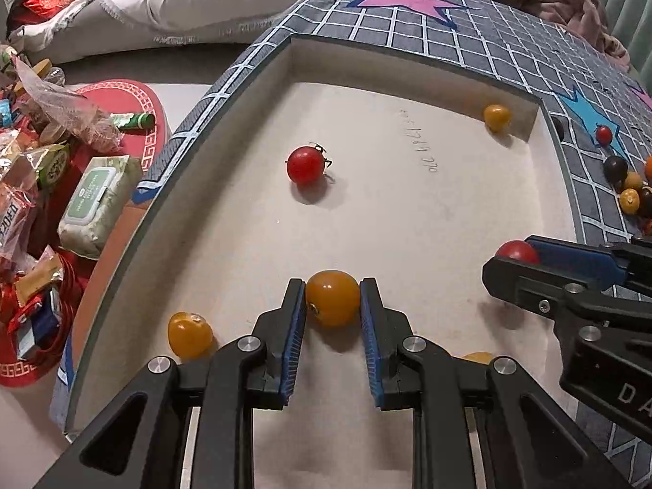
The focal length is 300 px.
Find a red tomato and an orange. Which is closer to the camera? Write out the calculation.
Red tomato: at (307, 162), depth ≈ 15.0 cm
Orange: at (331, 291), depth ≈ 11.0 cm
Compare the depths: 11.0 < 15.0
Closer: orange
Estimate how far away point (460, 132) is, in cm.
19.4
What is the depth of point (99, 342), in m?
0.085
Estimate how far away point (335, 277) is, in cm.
11.4
